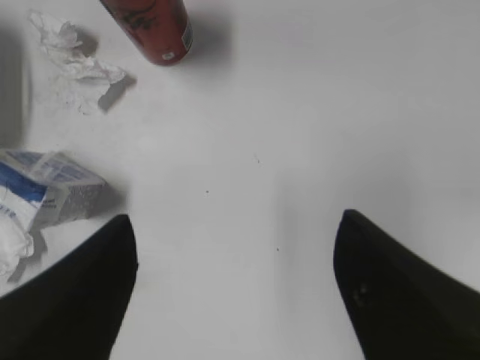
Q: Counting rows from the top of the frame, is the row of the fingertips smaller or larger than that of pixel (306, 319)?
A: Smaller.
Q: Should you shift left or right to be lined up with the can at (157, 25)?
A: Left.
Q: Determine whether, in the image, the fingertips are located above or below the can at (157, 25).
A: Below.
